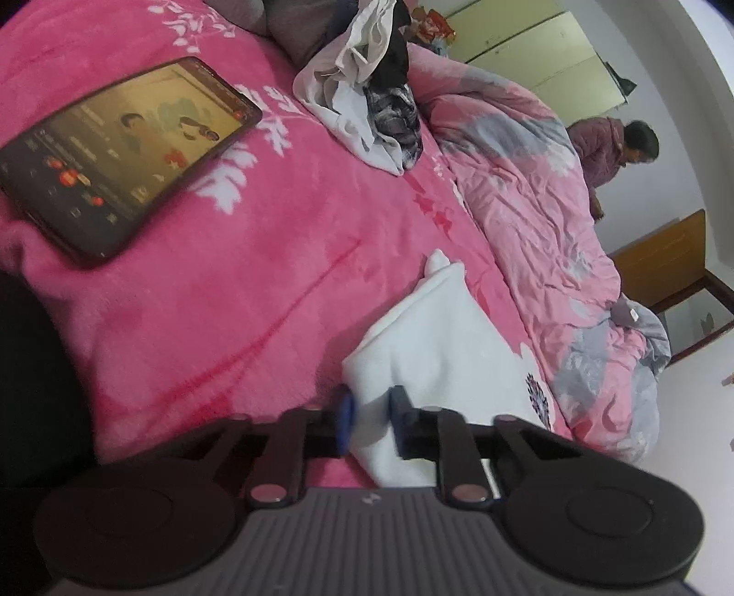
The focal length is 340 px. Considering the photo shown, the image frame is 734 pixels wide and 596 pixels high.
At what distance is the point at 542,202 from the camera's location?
81.0cm

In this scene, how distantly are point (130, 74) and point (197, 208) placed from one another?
100mm

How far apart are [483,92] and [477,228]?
470 mm

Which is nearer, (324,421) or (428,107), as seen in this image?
(324,421)

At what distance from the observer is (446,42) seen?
1472 mm

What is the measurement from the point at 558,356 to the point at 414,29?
1.708 metres

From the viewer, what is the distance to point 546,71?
4.919ft

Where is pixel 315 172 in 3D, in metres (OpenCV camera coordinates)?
(-0.038, -0.102, 0.228)

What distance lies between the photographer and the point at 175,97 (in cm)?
13.5

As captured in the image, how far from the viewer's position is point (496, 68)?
1.570 metres

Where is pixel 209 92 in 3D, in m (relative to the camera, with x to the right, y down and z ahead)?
(-0.096, -0.133, 0.157)

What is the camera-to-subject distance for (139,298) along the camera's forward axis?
0.096 metres

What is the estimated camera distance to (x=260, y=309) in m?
0.138

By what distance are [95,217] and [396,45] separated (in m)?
0.457

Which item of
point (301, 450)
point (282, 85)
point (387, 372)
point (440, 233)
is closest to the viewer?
point (301, 450)

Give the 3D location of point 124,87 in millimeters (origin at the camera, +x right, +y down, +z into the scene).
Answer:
(-122, -114, 109)

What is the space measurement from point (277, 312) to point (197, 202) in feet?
0.196

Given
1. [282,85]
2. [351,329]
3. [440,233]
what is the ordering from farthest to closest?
[440,233]
[282,85]
[351,329]

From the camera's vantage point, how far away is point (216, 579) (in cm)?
3.6

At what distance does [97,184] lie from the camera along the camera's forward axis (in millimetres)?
91

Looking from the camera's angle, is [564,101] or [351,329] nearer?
[351,329]

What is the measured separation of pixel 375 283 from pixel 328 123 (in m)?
0.170

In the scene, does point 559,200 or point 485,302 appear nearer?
point 485,302
